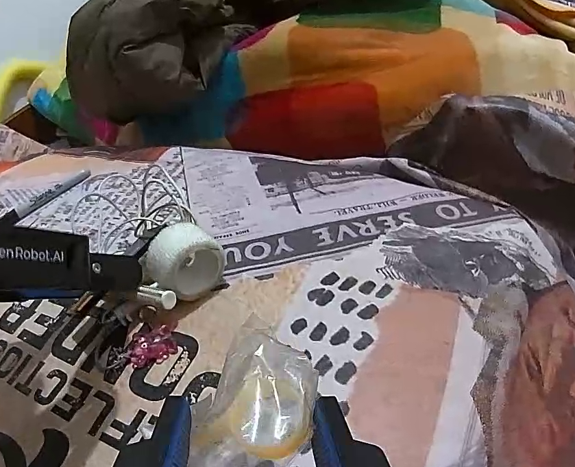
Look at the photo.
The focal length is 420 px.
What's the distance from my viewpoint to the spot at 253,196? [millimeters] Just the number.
301
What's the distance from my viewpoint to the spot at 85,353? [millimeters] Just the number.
209
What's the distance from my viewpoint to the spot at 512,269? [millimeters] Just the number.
219
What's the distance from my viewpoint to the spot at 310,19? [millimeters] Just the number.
412
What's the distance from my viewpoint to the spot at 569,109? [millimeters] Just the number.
298
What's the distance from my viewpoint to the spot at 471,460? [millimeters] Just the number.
142
